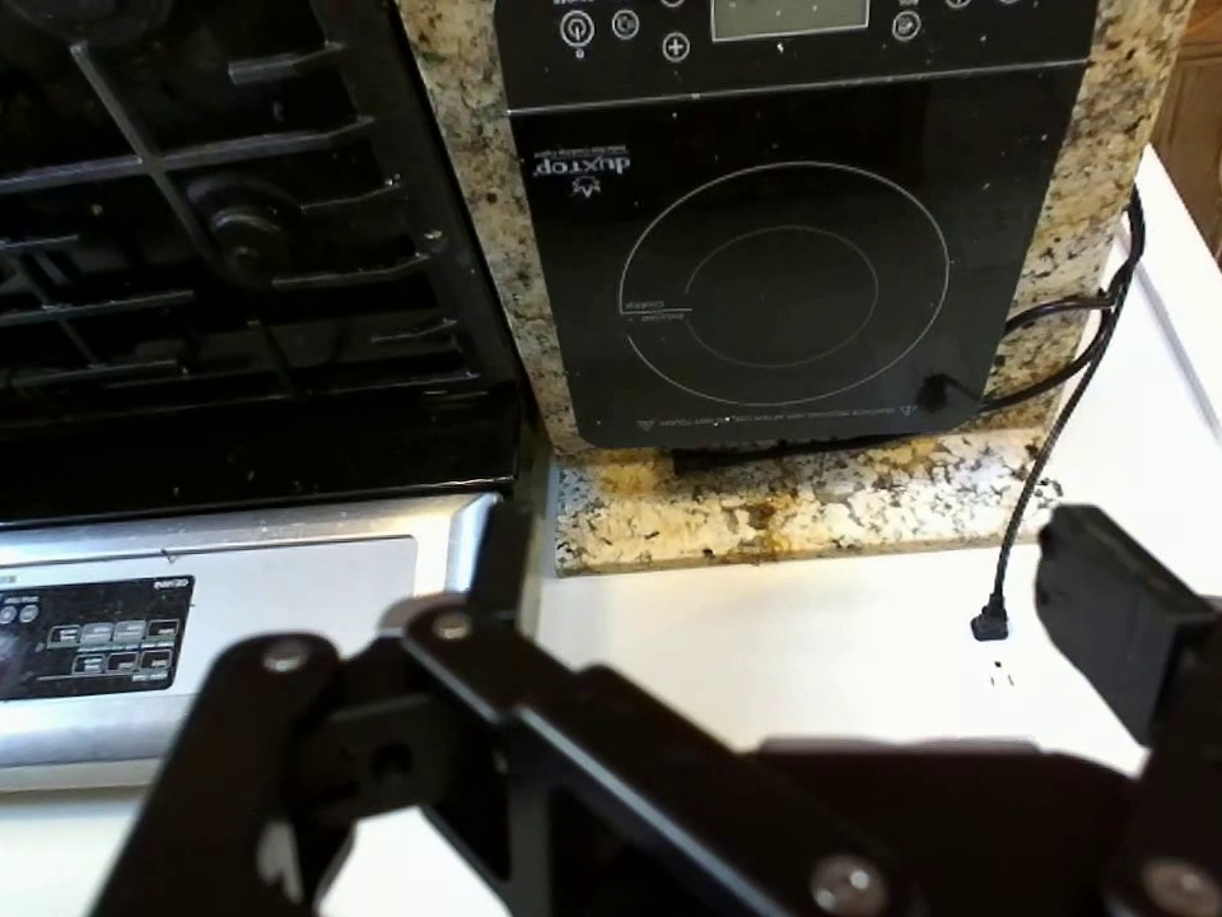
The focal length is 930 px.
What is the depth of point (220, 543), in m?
0.673
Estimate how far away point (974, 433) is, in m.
0.766
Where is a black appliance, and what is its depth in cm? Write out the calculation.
Position in the image: (786, 150)
Edges: (535, 223), (1035, 223)
Span in the image = 1035 - 535 = 500 px
Actual span ≈ 28.7 cm
Distance from the camera = focal length * actual span / span in the image = 930 * 28.7 / 500 = 53.4 cm
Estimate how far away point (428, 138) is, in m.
0.546
